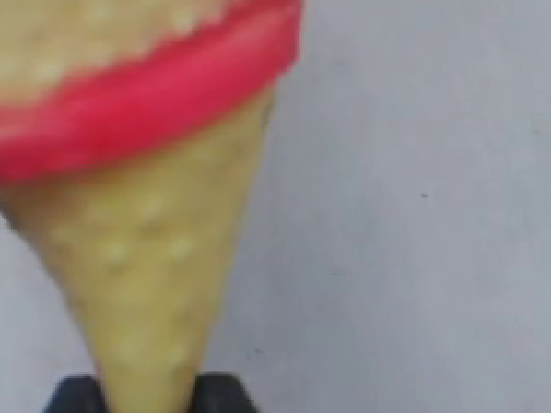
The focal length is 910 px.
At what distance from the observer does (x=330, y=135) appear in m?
0.270

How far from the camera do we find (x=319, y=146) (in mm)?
270

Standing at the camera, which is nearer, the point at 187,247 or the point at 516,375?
the point at 187,247

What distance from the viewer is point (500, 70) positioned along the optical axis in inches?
10.75

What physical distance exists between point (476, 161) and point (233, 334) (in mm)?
88

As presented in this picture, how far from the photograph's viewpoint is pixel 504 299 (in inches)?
11.30

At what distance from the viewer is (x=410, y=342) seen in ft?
0.937

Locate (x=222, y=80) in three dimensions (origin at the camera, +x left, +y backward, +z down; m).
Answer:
(0.005, -0.079, -0.011)

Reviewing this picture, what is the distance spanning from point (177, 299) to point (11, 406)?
19.7 cm

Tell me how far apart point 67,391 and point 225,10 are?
0.053m

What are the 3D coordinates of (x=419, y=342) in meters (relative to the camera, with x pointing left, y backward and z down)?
(-0.043, -0.286, 0.041)

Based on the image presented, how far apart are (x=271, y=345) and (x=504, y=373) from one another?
0.071m

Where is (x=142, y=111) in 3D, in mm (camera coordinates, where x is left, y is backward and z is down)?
(11, -77, -8)

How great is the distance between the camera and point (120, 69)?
7.6cm

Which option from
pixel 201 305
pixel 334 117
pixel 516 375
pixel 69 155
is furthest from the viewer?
pixel 516 375

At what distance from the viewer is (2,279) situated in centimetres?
26.4

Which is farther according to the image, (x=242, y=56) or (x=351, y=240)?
(x=351, y=240)

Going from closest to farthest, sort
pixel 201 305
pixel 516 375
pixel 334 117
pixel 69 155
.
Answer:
pixel 69 155 → pixel 201 305 → pixel 334 117 → pixel 516 375

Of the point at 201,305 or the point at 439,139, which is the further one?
the point at 439,139

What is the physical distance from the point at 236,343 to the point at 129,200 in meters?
0.198

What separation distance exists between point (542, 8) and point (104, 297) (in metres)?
0.211

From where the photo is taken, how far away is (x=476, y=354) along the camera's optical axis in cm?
28.9

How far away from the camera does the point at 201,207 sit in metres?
0.089
